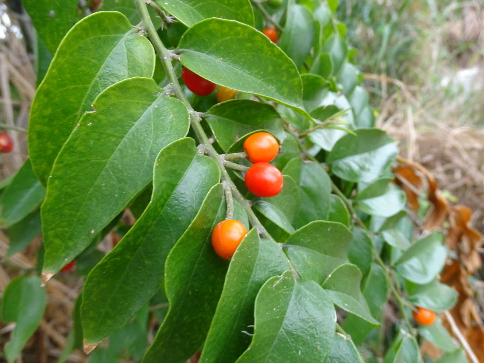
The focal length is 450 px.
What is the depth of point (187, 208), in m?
0.118
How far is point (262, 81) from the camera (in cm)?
13.7
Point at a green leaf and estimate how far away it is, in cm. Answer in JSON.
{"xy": [147, 240], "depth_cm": 11.6}
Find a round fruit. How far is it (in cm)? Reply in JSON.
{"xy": [227, 237], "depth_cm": 10.9}
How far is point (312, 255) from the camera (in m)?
0.135
